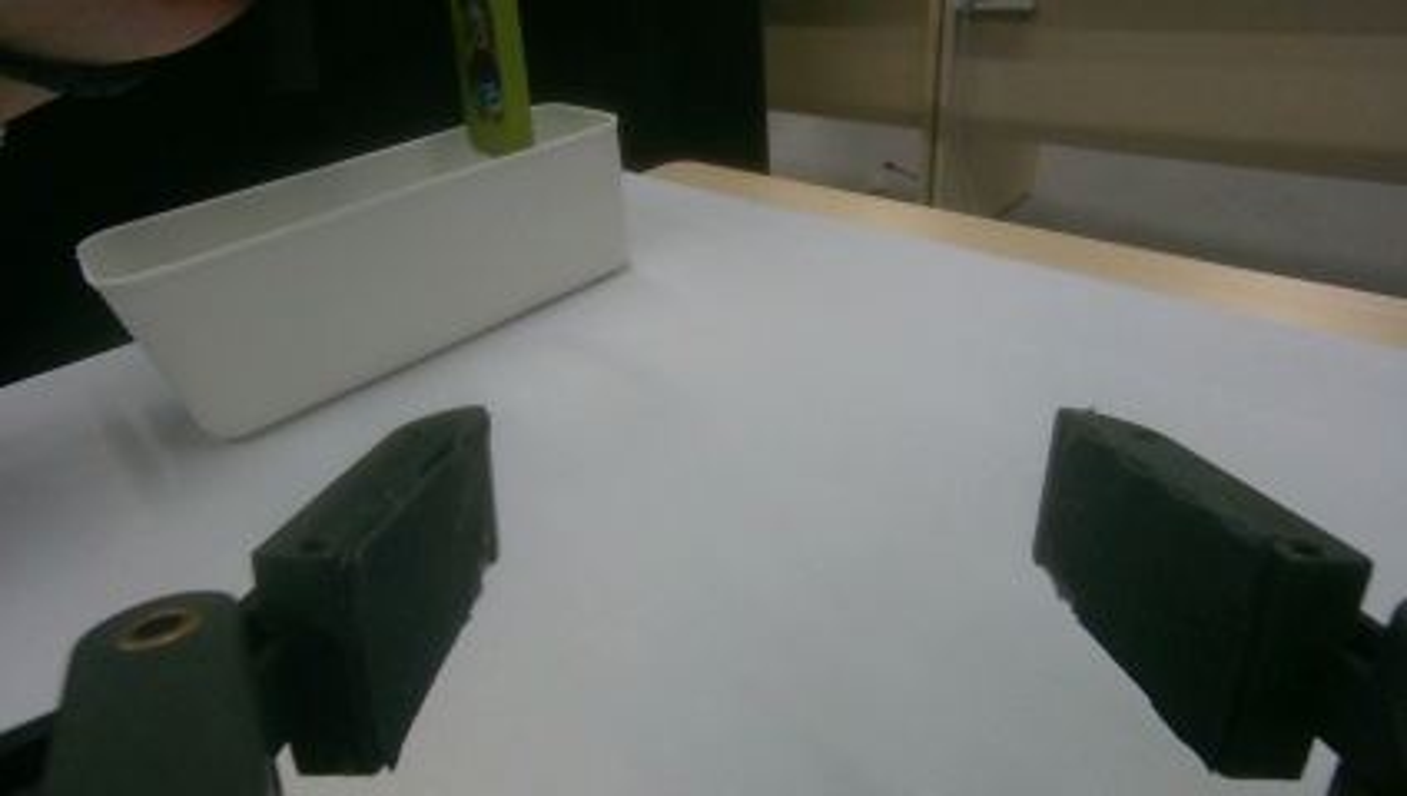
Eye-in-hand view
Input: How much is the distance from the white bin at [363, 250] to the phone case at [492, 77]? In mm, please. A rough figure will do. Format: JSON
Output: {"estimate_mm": 122}
